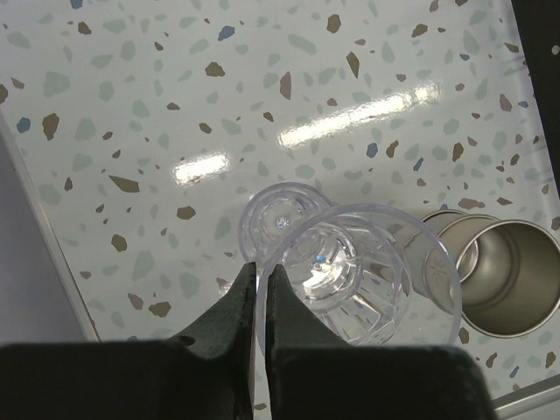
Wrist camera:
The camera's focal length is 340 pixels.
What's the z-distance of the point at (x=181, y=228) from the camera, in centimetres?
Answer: 35 cm
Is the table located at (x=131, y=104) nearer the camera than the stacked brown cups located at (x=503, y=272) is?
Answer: no
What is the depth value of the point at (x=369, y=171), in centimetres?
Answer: 36 cm
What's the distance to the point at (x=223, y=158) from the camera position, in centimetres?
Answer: 35 cm
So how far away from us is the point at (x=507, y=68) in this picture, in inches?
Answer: 14 in
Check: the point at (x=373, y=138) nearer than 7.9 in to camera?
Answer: no
